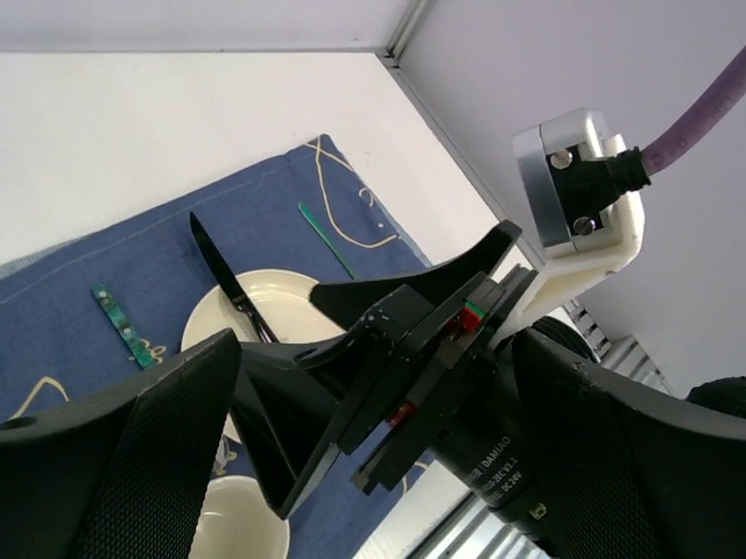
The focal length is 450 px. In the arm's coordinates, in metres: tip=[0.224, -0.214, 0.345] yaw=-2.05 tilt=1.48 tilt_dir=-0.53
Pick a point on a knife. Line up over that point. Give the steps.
Knife: pixel (218, 267)
Where the gripper would land: (370, 336)
Offset right in the image ≈ -0.040 m
Offset up in the image ≈ 0.210 m
Image right, in the arm's axes = (cos(yaw), sin(yaw)) = (cos(-2.05), sin(-2.05)) = (-0.461, -0.887)
Image up, in the arm's axes = (-sin(yaw), cos(yaw)) = (0.887, -0.461)
Move = offset right × image right + offset up × image up = -0.040 × (-0.461, -0.887) + 0.210 × (0.887, -0.461) = (0.205, -0.061) m
Goal = tip + move = (0.224, -0.214) + (0.205, -0.061) = (0.429, -0.275) m
Length of the move = √(0.205² + (-0.061)²) = 0.214 m
Lined up before the move (within 0.02 m)? 0.214 ≥ 0.02, so no
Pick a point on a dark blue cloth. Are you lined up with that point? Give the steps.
Dark blue cloth: pixel (63, 349)
Where the gripper would land: (370, 336)
Offset right in the image ≈ -0.152 m
Offset up in the image ≈ 0.102 m, after correcting for the viewing angle (in raw pixels, the point is below the landing spot)
Image right, in the arm's axes = (cos(yaw), sin(yaw)) = (cos(-2.05), sin(-2.05)) = (-0.461, -0.887)
Image up, in the arm's axes = (-sin(yaw), cos(yaw)) = (0.887, -0.461)
Move = offset right × image right + offset up × image up = -0.152 × (-0.461, -0.887) + 0.102 × (0.887, -0.461) = (0.161, 0.088) m
Goal = tip + move = (0.224, -0.214) + (0.161, 0.088) = (0.385, -0.126) m
Length of the move = √(0.161² + 0.088²) = 0.183 m
Lined up (within 0.02 m)? 0.183 ≥ 0.02, so no
